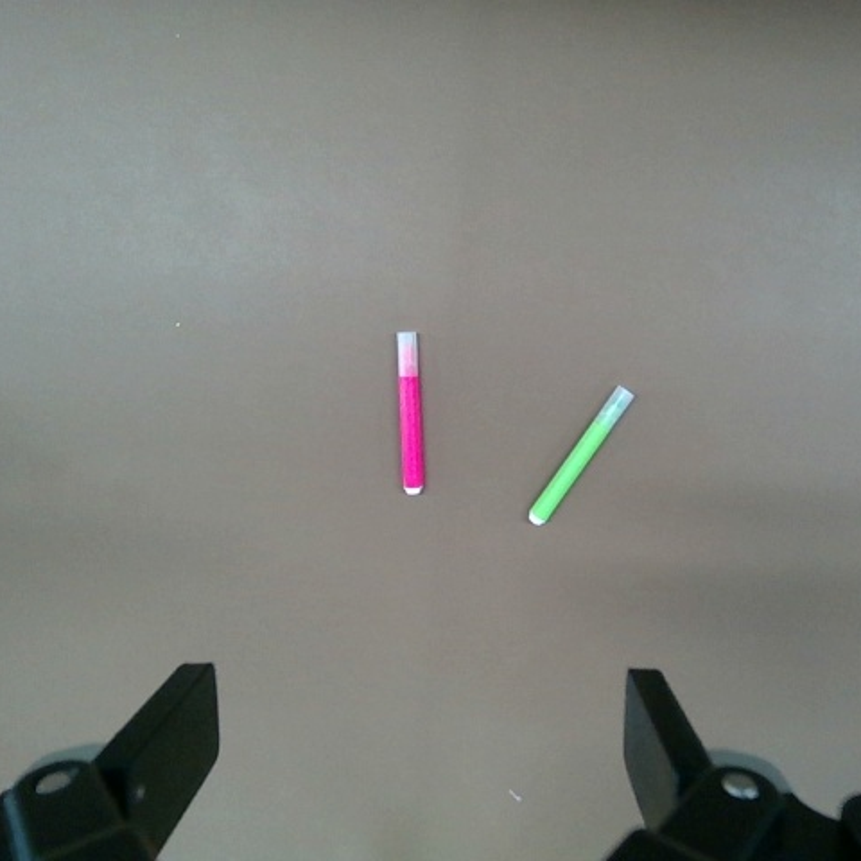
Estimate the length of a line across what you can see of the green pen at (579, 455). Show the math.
Real size ≈ 13.3 cm
Endpoints: (532, 524), (626, 390)
Size in the image = √((626 − 532)² + (524 − 390)²) = 164 px
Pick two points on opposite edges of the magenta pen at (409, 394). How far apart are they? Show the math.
Real size ≈ 13.2 cm
Endpoints: (406, 332), (414, 493)
Size in the image = √((414 − 406)² + (493 − 332)²) = 161 px
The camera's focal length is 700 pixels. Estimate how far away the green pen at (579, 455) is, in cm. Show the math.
Distance from the camera = focal length × real size ÷ size in the image = 700 × 13.3 ÷ 164 = 56.8 cm
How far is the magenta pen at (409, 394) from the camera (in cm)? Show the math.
Distance from the camera = focal length × real size ÷ size in the image = 700 × 13.2 ÷ 161 = 57.4 cm
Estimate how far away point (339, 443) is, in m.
0.579
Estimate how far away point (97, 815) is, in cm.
10.3
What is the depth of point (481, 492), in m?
0.582
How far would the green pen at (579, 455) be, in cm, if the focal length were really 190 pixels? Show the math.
Distance from the camera = focal length × real size ÷ size in the image = 190 × 13.3 ÷ 164 = 15.4 cm
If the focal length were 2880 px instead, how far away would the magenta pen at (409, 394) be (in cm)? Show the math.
Distance from the camera = focal length × real size ÷ size in the image = 2880 × 13.2 ÷ 161 = 236.1 cm
